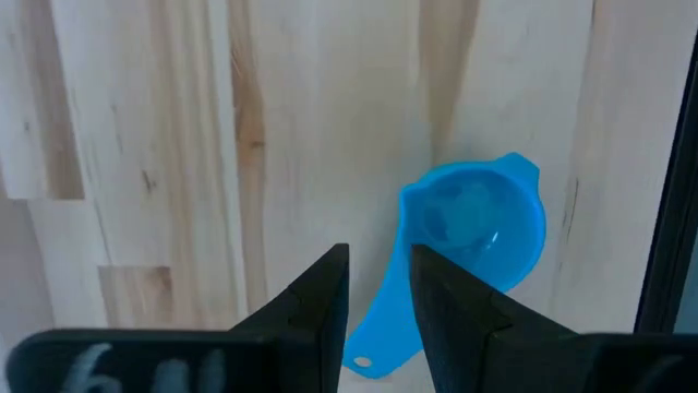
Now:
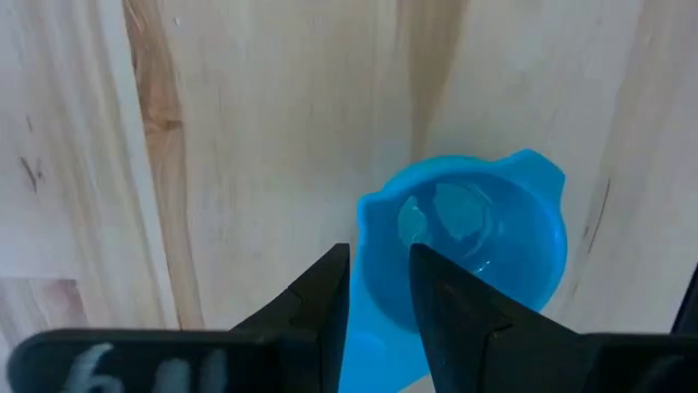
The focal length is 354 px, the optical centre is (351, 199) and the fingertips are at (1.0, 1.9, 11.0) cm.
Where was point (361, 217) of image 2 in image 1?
[402, 203]
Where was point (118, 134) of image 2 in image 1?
[216, 152]
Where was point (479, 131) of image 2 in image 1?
[480, 142]
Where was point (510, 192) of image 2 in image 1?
[505, 181]
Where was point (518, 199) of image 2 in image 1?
[511, 186]
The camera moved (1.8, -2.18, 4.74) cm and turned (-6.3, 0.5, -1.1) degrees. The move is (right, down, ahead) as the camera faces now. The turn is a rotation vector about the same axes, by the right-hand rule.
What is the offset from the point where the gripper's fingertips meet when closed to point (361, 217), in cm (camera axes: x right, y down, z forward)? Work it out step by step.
Same point in image 1: (402, 203)
Lens distortion: small
With the camera's turn undone = (402, 203) rotated by (6.3, -0.5, 1.1) degrees = (399, 165)
Disparity in y = 165 − 217 = -52 px
Pixels from centre = 165 − 199 = -34 px
Depth = (focal length × move down − pixels from centre × move ahead) / disparity = (354 × (-2.18) − (-34) × 4.74) / (-52) = (-771.72 − (-161.16)) / (-52) = -610.56 / (-52) = 11.7 cm
Right of the camera = (x − centre x) × depth / focal length = (361 − 351) × 11.7 / 354 = 0.3 cm
Down from the camera = (y − centre y) × depth / focal length = (217 − 199) × 11.7 / 354 = 0.6 cm
Offset = (right, down, depth) − fingertips = (0.3, 0.6, 11.7) − (1.0, 1.9, 11.0) = (-0.7, -1.3, 0.7) cm
Is that point where the fingertips would close? maybe
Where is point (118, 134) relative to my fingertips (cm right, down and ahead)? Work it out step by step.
Same point in image 1: (216, 152)
Lens distortion: small
With the camera's turn undone = (216, 152) rotated by (6.3, -0.5, 1.1) degrees = (211, 109)
Disparity in x = 211 − 118 = 93 px
Pixels from centre = 211 − 351 = -140 px
Depth = (focal length × move right − pixels from centre × move ahead) / disparity = (354 × 1.8 − (-140) × 4.74) / 93 = (637.2 − (-663.6)) / 93 = 1300.8 / 93 = 14.0 cm
Right of the camera = (x − centre x) × depth / focal length = (118 − 351) × 14.0 / 354 = -9.2 cm
Down from the camera = (y − centre y) × depth / focal length = (134 − 199) × 14.0 / 354 = -2.6 cm
Offset = (right, down, depth) − fingertips = (-9.2, -2.6, 14.0) − (1.0, 1.9, 11.0) = (-10.2, -4.5, 3.0) cm
Is that point where the fingertips would close? no
